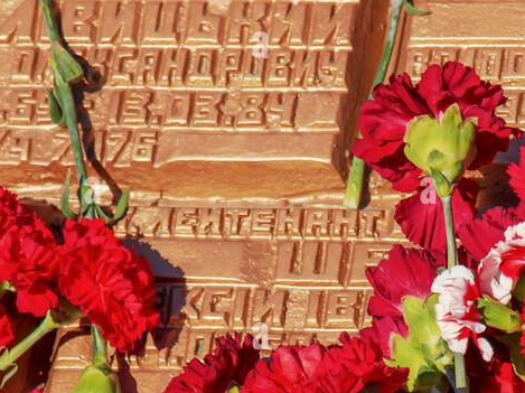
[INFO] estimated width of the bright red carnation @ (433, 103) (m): 0.066
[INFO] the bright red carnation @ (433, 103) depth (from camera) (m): 1.054
